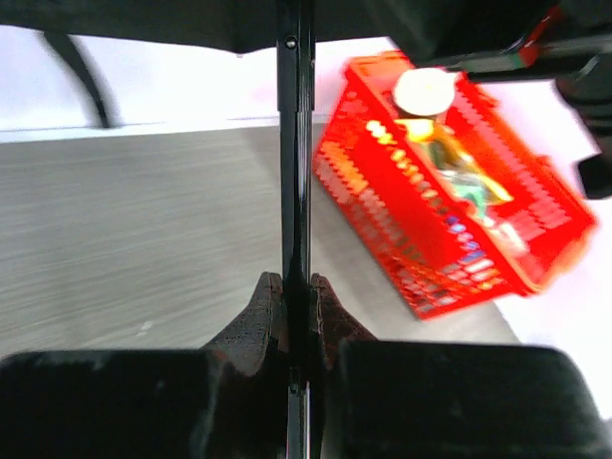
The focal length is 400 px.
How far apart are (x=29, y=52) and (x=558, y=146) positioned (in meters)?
0.856

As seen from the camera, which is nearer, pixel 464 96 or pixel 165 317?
pixel 165 317

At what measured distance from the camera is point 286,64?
104 millimetres

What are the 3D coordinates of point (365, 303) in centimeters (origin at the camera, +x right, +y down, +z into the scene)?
(10.5, 12.9, 68.9)

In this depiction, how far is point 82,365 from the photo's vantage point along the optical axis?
3.3 centimetres

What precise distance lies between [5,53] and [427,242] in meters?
0.635

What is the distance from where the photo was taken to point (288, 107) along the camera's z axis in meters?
0.107

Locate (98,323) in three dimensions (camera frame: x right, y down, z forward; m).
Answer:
(-0.264, 0.120, 0.498)

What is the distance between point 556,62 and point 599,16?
0.087 feet

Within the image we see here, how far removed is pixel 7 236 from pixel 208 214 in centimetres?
27.0

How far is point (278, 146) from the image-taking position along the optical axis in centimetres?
80.2

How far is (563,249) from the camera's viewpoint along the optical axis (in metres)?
0.634

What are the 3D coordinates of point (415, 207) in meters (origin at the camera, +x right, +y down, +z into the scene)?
(0.172, -0.034, 0.618)

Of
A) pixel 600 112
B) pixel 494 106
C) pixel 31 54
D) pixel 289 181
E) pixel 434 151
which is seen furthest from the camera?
pixel 494 106

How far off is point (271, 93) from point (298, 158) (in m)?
0.723

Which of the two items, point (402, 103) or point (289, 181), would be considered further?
point (402, 103)

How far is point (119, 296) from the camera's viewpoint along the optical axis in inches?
20.65

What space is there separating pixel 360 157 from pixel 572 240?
384 millimetres

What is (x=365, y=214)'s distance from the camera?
720mm

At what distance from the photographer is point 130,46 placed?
560mm

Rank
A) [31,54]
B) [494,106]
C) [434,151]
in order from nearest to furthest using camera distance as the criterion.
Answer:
[31,54]
[434,151]
[494,106]

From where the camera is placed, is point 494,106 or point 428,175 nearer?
point 428,175

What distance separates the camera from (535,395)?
32mm
